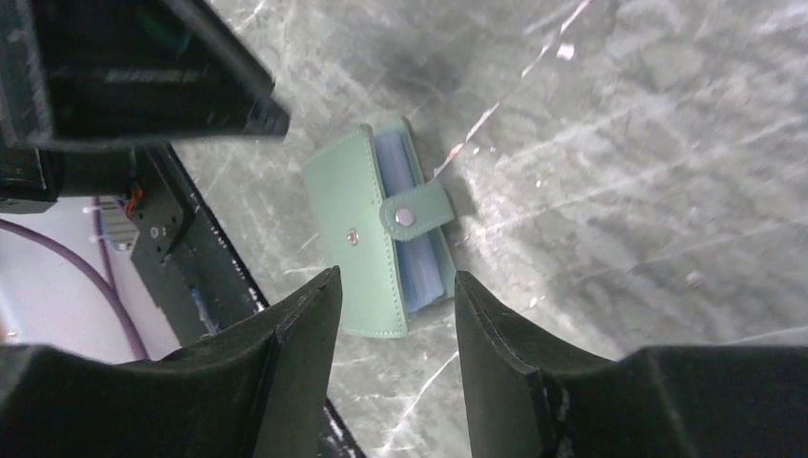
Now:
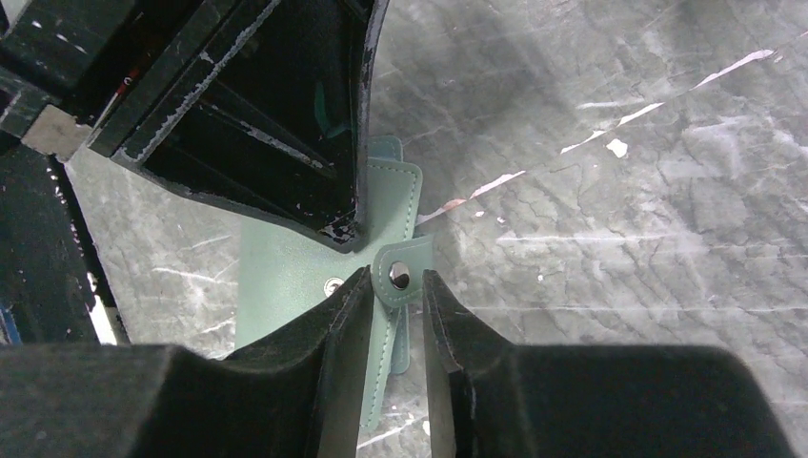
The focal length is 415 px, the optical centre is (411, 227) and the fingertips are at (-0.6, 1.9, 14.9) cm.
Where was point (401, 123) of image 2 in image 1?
[401, 106]
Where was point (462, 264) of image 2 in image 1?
[476, 195]
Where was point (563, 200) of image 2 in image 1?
[536, 113]
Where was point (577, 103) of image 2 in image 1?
[522, 30]
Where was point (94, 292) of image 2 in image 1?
[256, 300]
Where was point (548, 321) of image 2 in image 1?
[556, 216]
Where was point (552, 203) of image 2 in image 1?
[528, 119]
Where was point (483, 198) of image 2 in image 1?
[475, 137]
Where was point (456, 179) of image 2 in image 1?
[452, 131]
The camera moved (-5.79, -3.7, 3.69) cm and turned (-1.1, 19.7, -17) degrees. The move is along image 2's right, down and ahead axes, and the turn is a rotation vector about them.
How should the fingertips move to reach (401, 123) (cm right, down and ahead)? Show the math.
Same point in image 1: (401, 106)
Lens distortion: small
With the camera's turn undone = (401, 106) rotated by (1.1, -19.7, 17) degrees = (294, 71)
Disparity in x = 294 − 401 = -107 px
Pixels from centre = 294 − 411 = -117 px
Depth = (focal length × move right − pixels from centre × move ahead) ÷ disparity = (415 × (-5.79) − (-117) × 3.69) ÷ (-107) = (-2402.85 − (-431.73)) ÷ (-107) = -1971.12 ÷ (-107) = 18.4 cm
Right of the camera = (x − centre x) × depth ÷ focal length = (401 − 411) × 18.4 ÷ 415 = -0.4 cm
Down from the camera = (y − centre y) × depth ÷ focal length = (123 − 227) × 18.4 ÷ 415 = -4.6 cm
Offset = (right, down, depth) − fingertips = (-0.4, -4.6, 18.4) − (-0.6, 1.9, 14.9) = (0.2, -6.5, 3.5) cm
Between the fingers? no
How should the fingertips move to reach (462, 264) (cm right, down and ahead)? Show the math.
Same point in image 1: (476, 195)
Lens distortion: small
With the camera's turn undone = (476, 195) rotated by (1.1, -19.7, 17) degrees = (342, 186)
Disparity in x = 342 − 462 = -120 px
Pixels from centre = 342 − 411 = -69 px
Depth = (focal length × move right − pixels from centre × move ahead) ÷ disparity = (415 × (-5.79) − (-69) × 3.69) ÷ (-120) = (-2402.85 − (-254.61)) ÷ (-120) = -2148.24 ÷ (-120) = 17.9 cm
Right of the camera = (x − centre x) × depth ÷ focal length = (462 − 411) × 17.9 ÷ 415 = 2.2 cm
Down from the camera = (y − centre y) × depth ÷ focal length = (264 − 227) × 17.9 ÷ 415 = 1.6 cm
Offset = (right, down, depth) − fingertips = (2.2, 1.6, 17.9) − (-0.6, 1.9, 14.9) = (2.8, -0.3, 3.0) cm
Between the fingers? no
